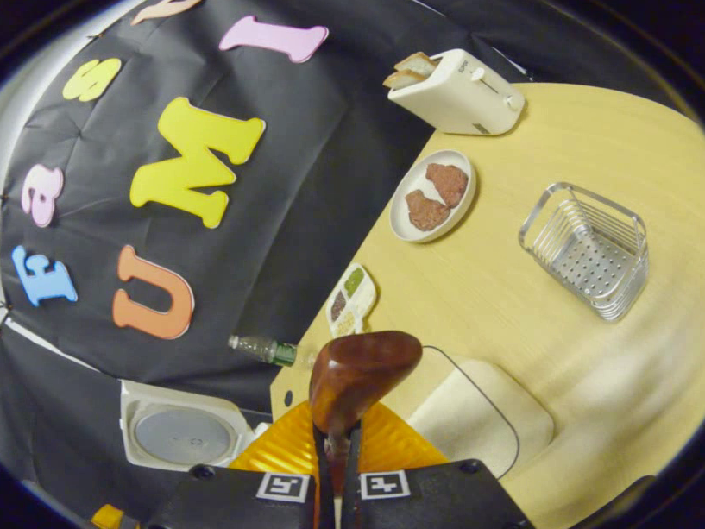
If you measured straight from the orange mat located at x=396, y=444 to the surface at x=260, y=214 with a ruler, what would you get in mm? No need to be exact.
=> 745 mm
camera-to-surface at x=251, y=100 minus camera-to-orange mat located at x=396, y=444 in mm? No need to be exact.
=> 498 mm
From the camera's point of view, is the surface at x=518, y=160 or the surface at x=120, y=372 farther away?
=> the surface at x=120, y=372
Is the surface at x=260, y=214 at a shallower depth than the surface at x=540, y=342? Answer yes or no.
=> no
How far off is the surface at x=124, y=392 from whoever took this picture in mm? No need to be exact.
=> 268 mm
